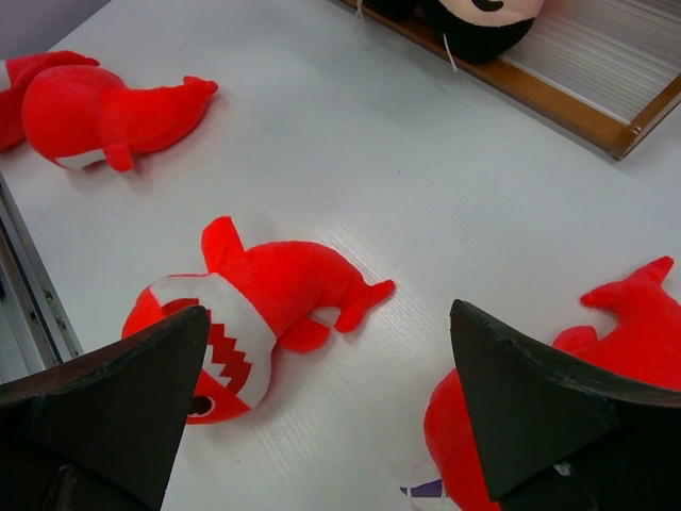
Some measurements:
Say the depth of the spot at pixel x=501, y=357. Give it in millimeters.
Looks like 100 millimeters.
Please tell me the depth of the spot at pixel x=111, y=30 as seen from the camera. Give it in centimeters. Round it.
About 62 centimeters from the camera.
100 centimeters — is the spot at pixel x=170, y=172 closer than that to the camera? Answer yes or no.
Yes
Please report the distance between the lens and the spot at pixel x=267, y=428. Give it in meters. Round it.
Roughly 0.35 meters.
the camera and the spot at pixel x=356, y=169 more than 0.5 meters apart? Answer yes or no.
No
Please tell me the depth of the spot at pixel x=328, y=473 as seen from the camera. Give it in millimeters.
The depth is 324 millimeters.
